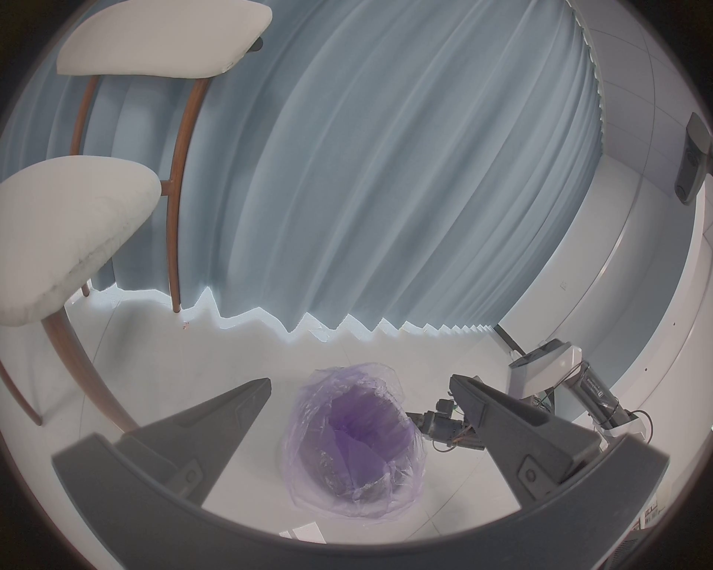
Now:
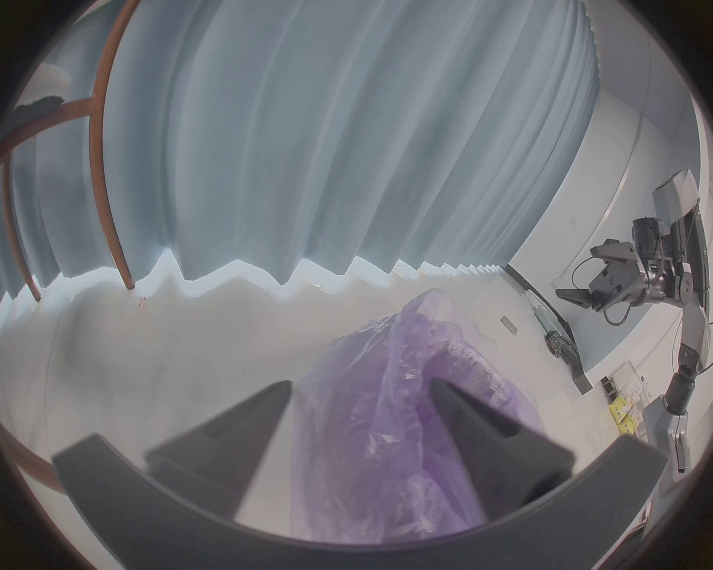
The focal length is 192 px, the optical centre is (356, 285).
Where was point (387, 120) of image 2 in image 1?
[377, 230]
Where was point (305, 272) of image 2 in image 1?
[307, 323]
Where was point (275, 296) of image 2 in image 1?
[282, 339]
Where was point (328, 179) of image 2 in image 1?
[332, 262]
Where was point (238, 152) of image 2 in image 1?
[272, 241]
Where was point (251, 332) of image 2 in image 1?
[263, 362]
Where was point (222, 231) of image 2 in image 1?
[253, 288]
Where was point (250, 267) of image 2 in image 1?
[267, 313]
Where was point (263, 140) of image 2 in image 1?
[290, 237]
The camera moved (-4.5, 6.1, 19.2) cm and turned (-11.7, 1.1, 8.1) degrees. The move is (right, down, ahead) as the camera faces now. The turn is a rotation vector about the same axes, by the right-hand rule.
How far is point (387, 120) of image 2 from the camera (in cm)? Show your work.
In image 1: (377, 230)
Lens distortion: too large to triangulate
Depth ≈ 31.7 cm
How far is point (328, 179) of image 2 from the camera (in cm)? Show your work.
In image 1: (332, 262)
Lens distortion: too large to triangulate
Depth ≈ 41.8 cm
